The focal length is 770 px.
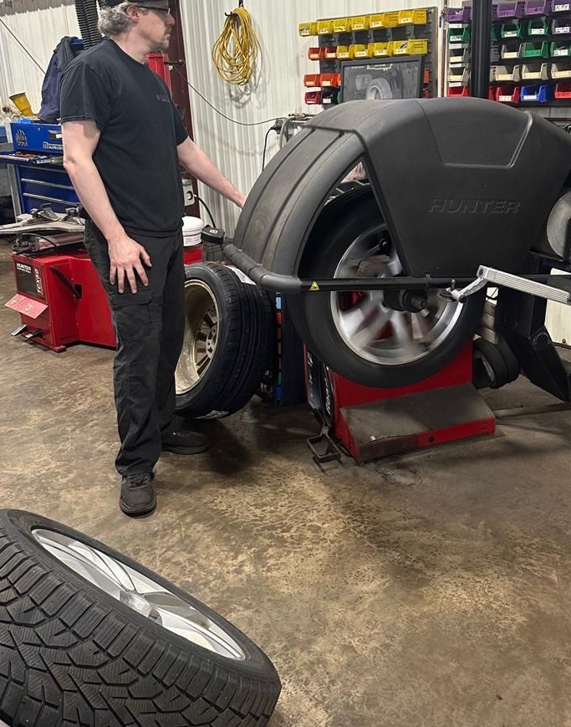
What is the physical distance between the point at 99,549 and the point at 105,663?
56 centimetres

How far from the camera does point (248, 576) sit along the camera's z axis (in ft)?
7.25

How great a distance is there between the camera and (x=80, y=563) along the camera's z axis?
1.70 meters

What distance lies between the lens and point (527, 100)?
3.52 metres

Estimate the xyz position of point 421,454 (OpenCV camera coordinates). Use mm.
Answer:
(509, 340, 2865)

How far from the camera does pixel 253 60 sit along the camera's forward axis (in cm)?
521

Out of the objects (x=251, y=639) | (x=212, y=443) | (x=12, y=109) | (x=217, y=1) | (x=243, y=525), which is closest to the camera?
(x=251, y=639)

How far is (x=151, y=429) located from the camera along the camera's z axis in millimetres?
2647

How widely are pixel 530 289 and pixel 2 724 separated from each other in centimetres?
180

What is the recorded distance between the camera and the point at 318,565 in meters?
2.25

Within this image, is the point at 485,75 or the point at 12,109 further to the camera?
the point at 12,109

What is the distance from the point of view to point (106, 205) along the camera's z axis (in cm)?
230

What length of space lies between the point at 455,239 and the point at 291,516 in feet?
3.34

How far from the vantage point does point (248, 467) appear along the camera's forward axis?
2.84 m

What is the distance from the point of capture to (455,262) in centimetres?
229

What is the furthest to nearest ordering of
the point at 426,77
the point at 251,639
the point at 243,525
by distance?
the point at 426,77, the point at 243,525, the point at 251,639

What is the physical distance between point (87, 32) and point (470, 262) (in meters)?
4.66

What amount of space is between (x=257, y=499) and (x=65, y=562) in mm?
1089

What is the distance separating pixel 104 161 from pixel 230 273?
2.67ft

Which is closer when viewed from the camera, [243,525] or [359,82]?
[243,525]

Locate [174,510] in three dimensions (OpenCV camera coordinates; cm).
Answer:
(-37, 49, 258)

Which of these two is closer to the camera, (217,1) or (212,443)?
(212,443)

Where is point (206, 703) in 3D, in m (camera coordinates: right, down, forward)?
(-0.14, 0.60, 1.37)
